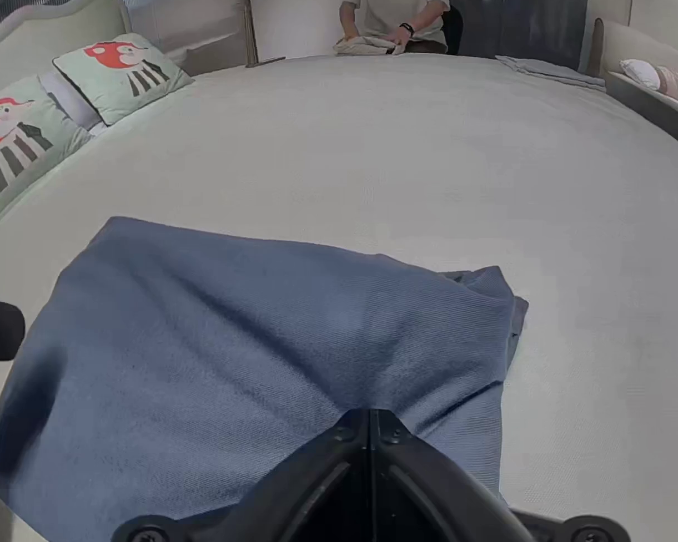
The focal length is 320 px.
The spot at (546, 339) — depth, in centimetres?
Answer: 13.0 centimetres.
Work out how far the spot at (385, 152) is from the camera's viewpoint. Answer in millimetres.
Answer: 286 millimetres.
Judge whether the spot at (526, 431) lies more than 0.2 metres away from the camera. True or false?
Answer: False.
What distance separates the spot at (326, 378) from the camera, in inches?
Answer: 4.8 inches.
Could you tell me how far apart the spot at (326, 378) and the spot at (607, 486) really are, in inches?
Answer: 5.1 inches.
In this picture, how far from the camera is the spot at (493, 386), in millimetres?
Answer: 112 millimetres.
